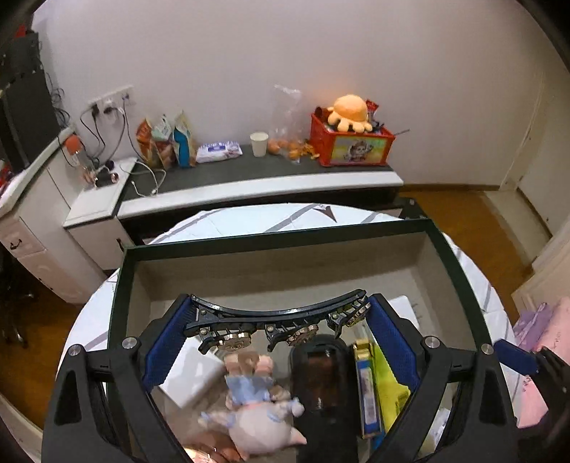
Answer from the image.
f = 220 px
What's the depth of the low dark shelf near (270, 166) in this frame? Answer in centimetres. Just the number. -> 85
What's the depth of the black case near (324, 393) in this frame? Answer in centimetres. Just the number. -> 12
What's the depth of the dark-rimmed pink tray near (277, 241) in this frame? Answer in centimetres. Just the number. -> 17
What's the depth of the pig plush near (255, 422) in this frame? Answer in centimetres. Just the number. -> 9
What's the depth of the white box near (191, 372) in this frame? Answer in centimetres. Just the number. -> 12
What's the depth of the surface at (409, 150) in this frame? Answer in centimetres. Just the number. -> 118
